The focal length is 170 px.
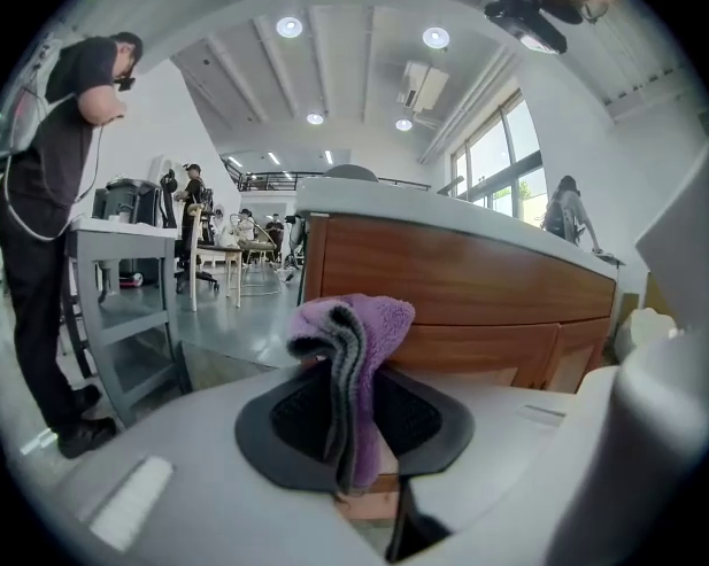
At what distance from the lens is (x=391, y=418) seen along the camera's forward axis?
75mm

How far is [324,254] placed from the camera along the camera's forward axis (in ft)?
0.359

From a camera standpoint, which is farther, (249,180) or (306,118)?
(249,180)

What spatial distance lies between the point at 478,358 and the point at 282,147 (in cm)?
701.0

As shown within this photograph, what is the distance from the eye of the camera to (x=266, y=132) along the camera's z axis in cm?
421.6

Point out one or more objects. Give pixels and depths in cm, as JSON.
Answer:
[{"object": "purple cloth", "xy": [355, 343], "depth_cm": 8.3}]

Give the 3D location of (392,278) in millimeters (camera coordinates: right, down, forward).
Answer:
(25, -3, 113)

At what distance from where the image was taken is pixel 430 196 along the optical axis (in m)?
0.106

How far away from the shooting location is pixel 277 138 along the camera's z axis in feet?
14.715

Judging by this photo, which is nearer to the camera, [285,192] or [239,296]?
[239,296]

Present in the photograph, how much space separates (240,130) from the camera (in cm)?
381.5

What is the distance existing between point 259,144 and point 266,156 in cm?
51.5

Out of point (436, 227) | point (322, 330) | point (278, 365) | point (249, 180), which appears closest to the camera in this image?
point (322, 330)

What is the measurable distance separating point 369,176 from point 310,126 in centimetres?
631.4

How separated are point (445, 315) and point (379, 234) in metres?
0.075

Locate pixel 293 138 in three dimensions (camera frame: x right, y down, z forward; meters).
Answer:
(-2.051, -4.878, 4.599)

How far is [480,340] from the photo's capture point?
124 millimetres

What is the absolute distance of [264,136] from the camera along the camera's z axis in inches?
169.19
